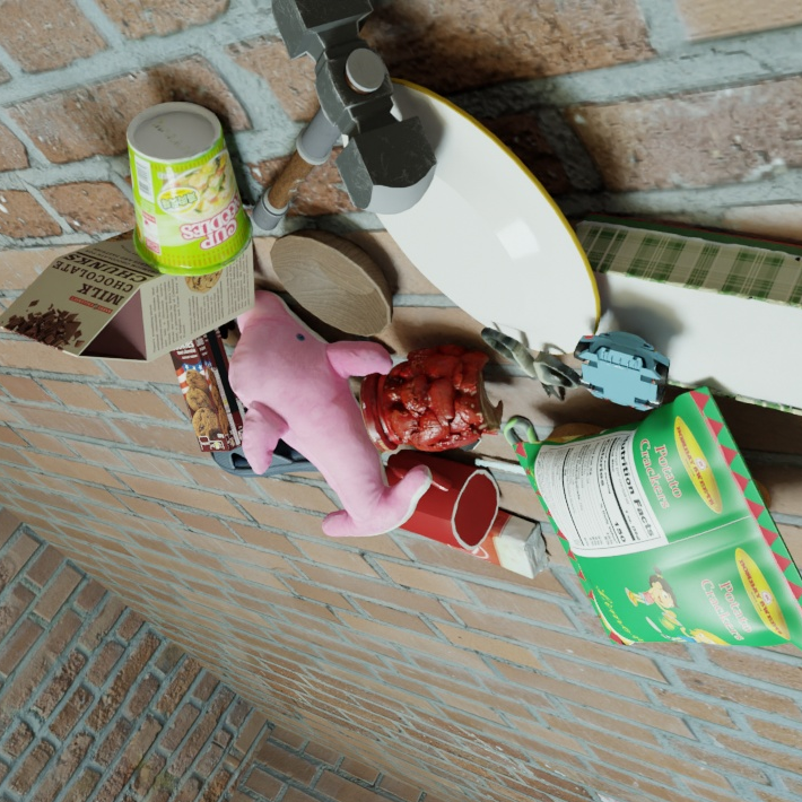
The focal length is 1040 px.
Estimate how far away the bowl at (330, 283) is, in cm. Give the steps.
Edges: (285, 235), (382, 331)
Actual span ≈ 11.4 cm
Span in the image = √((382 − 285)² + (331 − 235)²) = 136 px
Depth = focal length × actual span / span in the image = 1040 × 11.4 / 136 = 87.2 cm
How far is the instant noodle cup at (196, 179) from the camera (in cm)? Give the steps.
Edges: (188, 102), (188, 276)
Actual span ≈ 13.7 cm
Span in the image = 276 − 102 = 174 px
Depth = focal length × actual span / span in the image = 1040 × 13.7 / 174 = 81.9 cm
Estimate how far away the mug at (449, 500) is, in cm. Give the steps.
Edges: (385, 473), (499, 508)
Actual span ≈ 12.2 cm
Span in the image = √((499 − 385)² + (508 − 473)²) = 119 px
Depth = focal length × actual span / span in the image = 1040 × 12.2 / 119 = 106.6 cm
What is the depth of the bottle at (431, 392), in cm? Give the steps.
Edges: (359, 401), (500, 401)
Actual span ≈ 12.1 cm
Span in the image = 500 − 359 = 141 px
Depth = focal length × actual span / span in the image = 1040 × 12.1 / 141 = 89.2 cm
